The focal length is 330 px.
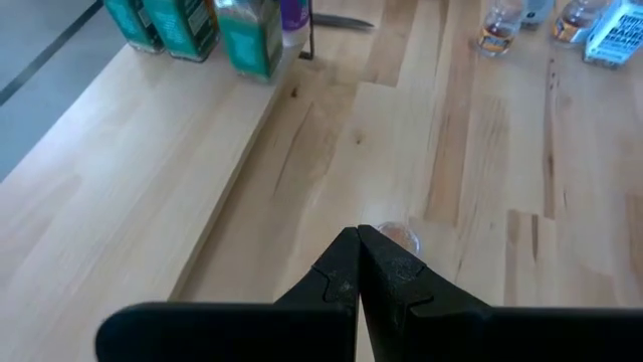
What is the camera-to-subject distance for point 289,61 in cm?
35.1

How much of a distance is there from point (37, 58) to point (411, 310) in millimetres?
2282

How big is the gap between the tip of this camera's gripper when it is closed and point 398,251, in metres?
0.028

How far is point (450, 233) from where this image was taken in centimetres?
29.7

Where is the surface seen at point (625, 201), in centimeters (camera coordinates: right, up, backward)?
(28.7, -1.7, -30.6)

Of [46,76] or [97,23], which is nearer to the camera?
[46,76]

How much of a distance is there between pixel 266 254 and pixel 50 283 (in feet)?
0.532

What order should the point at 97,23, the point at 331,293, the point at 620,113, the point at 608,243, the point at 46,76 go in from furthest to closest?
the point at 97,23 > the point at 46,76 > the point at 620,113 > the point at 608,243 > the point at 331,293

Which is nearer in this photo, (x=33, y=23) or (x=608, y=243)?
(x=608, y=243)

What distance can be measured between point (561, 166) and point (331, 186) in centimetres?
23.5

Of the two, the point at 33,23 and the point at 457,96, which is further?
the point at 33,23

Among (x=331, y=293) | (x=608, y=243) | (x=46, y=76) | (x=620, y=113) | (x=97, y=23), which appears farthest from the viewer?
(x=97, y=23)

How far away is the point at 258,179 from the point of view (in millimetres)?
330

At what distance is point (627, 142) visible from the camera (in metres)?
0.338

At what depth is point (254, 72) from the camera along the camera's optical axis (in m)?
0.326

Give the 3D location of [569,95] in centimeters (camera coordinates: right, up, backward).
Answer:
(28.4, 10.3, -37.2)

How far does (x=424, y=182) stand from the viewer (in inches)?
12.72

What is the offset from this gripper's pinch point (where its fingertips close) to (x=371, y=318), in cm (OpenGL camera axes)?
(0.2, -1.7, 2.3)

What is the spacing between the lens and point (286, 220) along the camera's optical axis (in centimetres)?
30.8

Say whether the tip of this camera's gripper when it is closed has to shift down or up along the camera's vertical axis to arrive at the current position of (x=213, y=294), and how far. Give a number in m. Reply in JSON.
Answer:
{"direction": "down", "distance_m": 0.075}

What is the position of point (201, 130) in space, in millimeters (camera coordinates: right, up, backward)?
(-116, 51, -308)

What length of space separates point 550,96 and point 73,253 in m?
0.498

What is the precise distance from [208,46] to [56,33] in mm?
2037

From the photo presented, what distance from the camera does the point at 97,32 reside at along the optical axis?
5.709 ft

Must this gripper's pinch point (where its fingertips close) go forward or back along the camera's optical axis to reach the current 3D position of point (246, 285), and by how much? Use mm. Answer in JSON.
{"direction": "forward", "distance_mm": 170}

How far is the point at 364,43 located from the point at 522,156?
9.32 inches

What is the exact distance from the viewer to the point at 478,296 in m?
0.269
